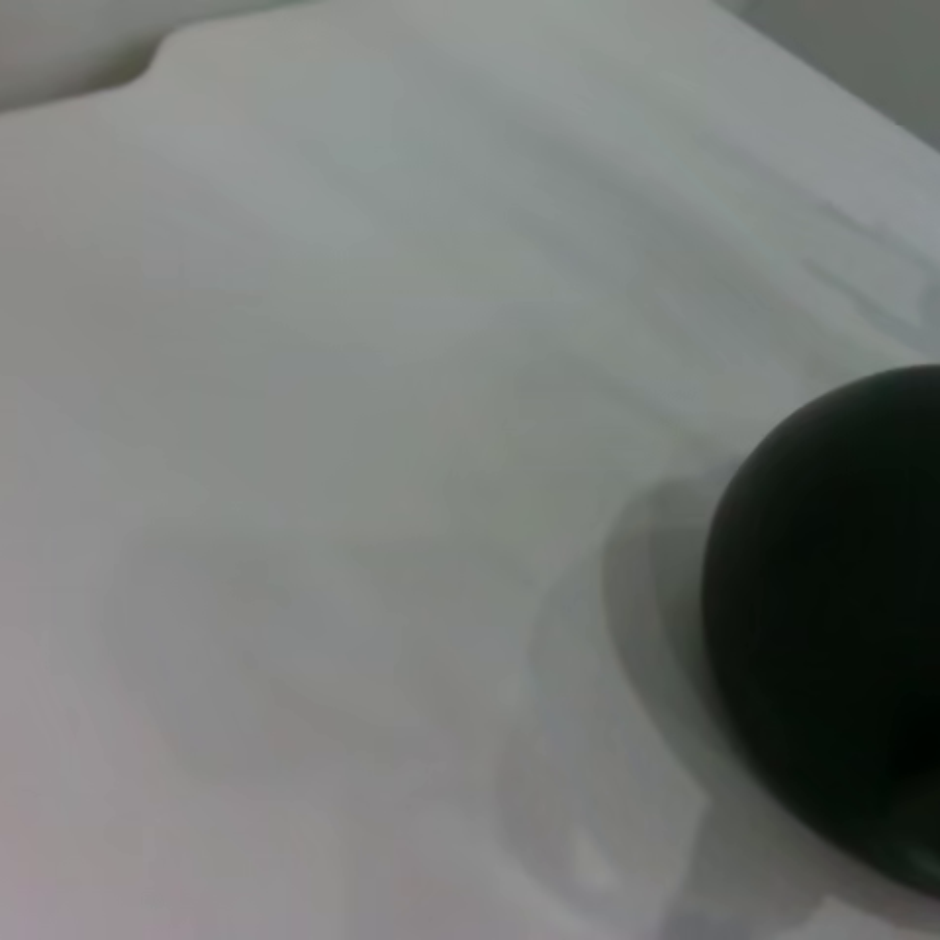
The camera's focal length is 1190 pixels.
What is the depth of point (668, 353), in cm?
39.0
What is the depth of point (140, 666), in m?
0.26
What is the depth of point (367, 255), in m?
0.38
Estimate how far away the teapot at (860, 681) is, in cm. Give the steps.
True size ≈ 11.0 cm
Edges: (860, 380), (860, 858)
Size in the image = 858 − 380 = 478 px
Distance = focal length × true size / size in the image = 1190 × 11.0 / 478 = 27.4 cm
